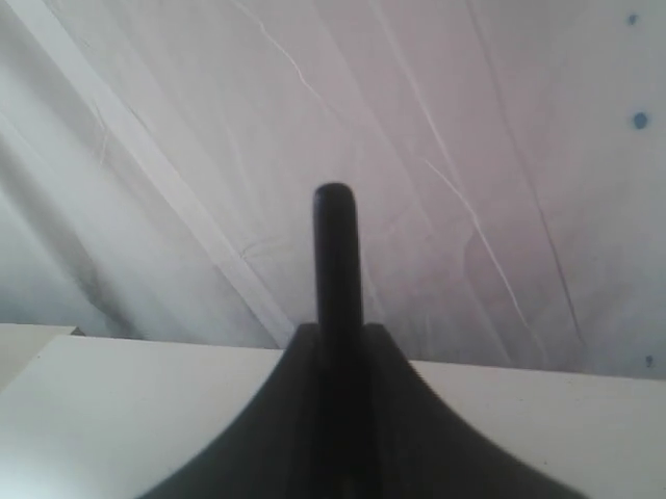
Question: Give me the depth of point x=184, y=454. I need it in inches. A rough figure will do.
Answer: 20 inches

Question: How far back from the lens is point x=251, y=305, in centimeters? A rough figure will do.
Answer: 73 centimeters

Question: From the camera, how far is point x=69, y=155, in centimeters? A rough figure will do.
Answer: 70 centimeters

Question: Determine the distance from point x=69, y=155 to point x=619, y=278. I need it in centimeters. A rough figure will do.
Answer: 66 centimeters

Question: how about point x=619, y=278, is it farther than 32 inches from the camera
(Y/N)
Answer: N

